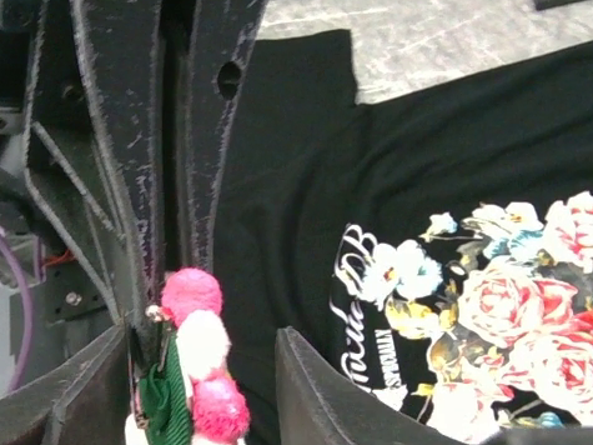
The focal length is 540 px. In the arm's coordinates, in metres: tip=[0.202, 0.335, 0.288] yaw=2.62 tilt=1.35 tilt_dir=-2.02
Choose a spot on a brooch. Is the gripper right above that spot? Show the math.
Brooch: at (207, 405)
Spot straight below the gripper: (203, 339)
Error right in the picture ≈ 0.010 m
Error up in the picture ≈ -0.023 m
Picture right, in the arm's axes = (cos(yaw), sin(yaw)) = (cos(2.62), sin(2.62)) = (-0.867, 0.498)
Picture up, in the arm's axes = (-sin(yaw), cos(yaw)) = (-0.498, -0.867)
Move = error right × picture right + error up × picture up = 0.010 × (-0.867, 0.498) + (-0.023) × (-0.498, -0.867) = (0.003, 0.025) m
Goal = tip + move = (0.202, 0.335) + (0.003, 0.025) = (0.205, 0.360) m
Length of the move = √(0.003² + 0.025²) = 0.025 m
Lined up (within 0.02 m)? 0.025 ≥ 0.02, so no
